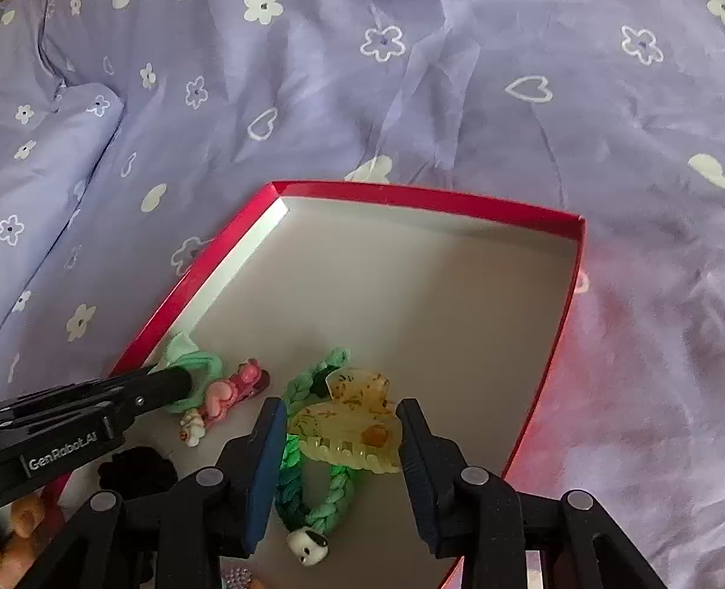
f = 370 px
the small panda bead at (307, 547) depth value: 10.7 cm
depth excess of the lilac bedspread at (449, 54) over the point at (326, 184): 3.5 cm
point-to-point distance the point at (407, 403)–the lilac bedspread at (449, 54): 29.5 cm
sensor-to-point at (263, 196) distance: 25.1 cm
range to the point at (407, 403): 11.5 cm
